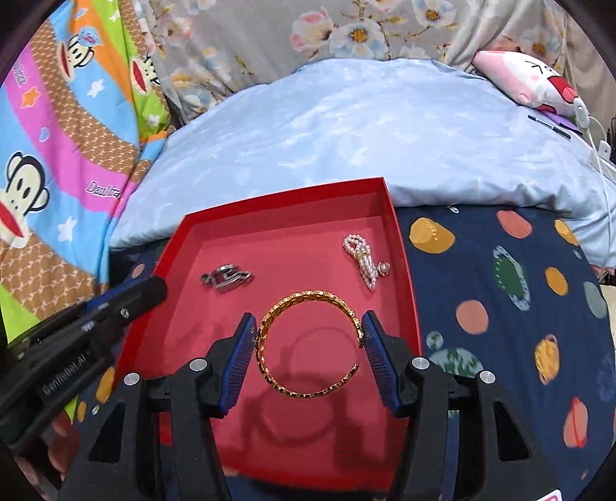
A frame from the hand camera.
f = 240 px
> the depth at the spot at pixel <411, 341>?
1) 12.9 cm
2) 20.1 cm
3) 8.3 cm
1
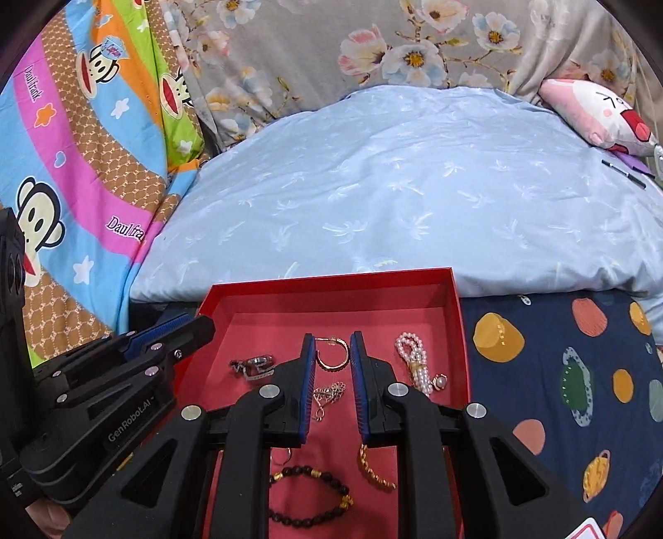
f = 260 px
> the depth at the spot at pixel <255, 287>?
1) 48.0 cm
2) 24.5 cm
2
